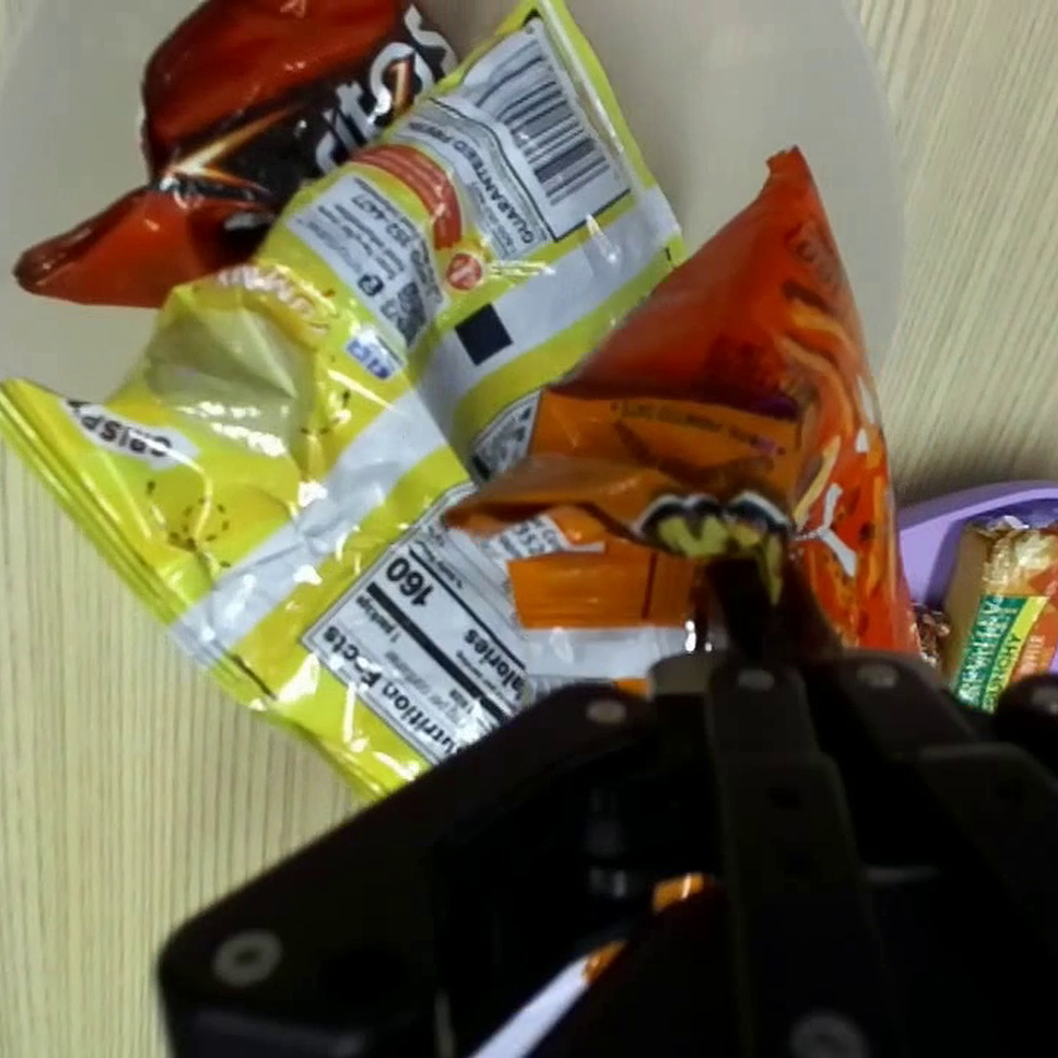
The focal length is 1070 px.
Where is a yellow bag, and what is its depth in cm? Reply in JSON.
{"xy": [319, 409], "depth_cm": 20.7}
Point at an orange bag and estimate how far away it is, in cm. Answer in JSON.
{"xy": [704, 457], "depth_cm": 16.0}
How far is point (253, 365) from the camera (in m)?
0.20
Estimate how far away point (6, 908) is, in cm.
38.7
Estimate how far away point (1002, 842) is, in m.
0.09
